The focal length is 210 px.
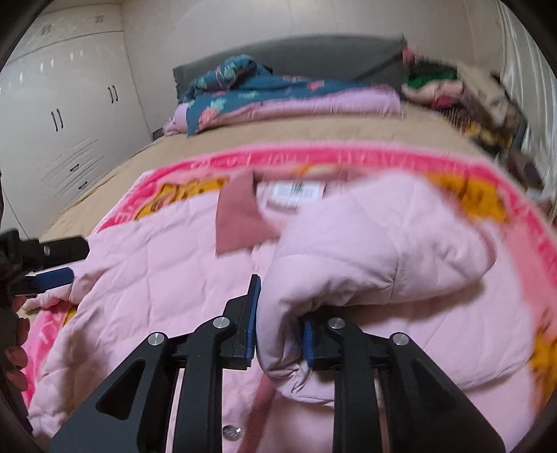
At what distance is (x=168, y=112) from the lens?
2030 mm

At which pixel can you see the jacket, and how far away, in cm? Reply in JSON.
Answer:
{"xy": [157, 265], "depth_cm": 24.0}

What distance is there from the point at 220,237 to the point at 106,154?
2.424m

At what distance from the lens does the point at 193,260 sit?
0.242m

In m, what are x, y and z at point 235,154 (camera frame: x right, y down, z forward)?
(-0.115, -0.205, 0.559)

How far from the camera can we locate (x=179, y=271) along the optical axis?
0.231 m

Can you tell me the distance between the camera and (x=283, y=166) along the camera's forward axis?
45.8 centimetres

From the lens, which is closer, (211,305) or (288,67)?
(211,305)

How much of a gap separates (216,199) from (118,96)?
8.738 feet

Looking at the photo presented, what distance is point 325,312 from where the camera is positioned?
0.086 meters

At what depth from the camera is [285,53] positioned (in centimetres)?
134.4

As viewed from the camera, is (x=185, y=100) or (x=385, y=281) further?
(x=185, y=100)

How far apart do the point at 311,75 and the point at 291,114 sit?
0.842m

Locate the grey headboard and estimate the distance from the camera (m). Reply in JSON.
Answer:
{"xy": [313, 52], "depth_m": 1.298}

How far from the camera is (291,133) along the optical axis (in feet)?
2.396

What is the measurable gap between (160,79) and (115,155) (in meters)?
1.020

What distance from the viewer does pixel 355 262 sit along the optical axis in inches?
3.44

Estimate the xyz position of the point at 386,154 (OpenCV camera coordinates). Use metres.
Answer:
(0.264, -0.179, 0.444)

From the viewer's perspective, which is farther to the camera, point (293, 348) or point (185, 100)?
point (185, 100)
